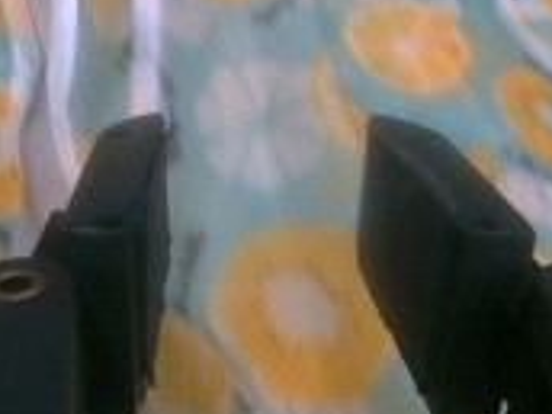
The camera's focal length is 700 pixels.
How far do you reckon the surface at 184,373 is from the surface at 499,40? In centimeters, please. around 19 cm
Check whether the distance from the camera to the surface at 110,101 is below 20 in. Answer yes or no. yes
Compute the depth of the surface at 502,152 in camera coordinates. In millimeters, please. around 244 mm
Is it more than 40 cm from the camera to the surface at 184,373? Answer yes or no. no
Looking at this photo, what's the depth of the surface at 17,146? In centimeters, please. around 18 cm
